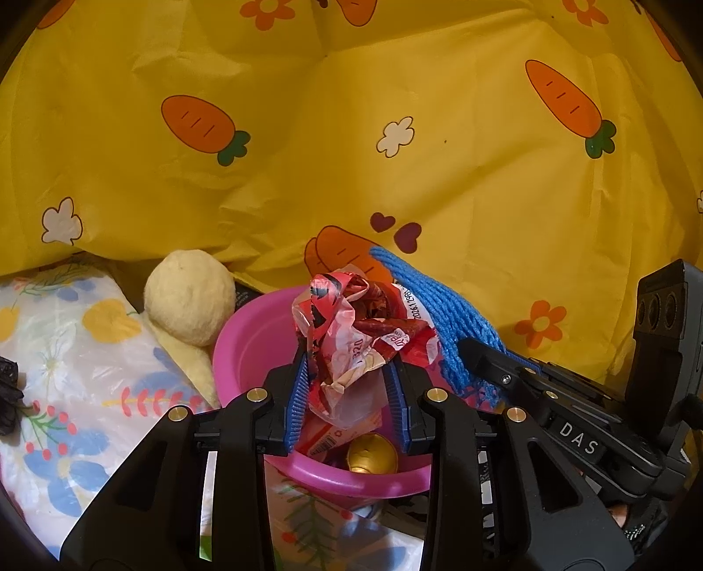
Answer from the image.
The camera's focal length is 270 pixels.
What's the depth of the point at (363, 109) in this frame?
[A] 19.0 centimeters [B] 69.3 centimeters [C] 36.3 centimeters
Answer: [C] 36.3 centimeters
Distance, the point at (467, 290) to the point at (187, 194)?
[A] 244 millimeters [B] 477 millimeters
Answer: [B] 477 millimeters
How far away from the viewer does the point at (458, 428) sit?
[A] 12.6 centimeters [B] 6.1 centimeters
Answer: [B] 6.1 centimeters
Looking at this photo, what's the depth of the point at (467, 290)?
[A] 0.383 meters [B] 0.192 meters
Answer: [A] 0.383 meters
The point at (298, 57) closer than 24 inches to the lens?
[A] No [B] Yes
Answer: [B] Yes
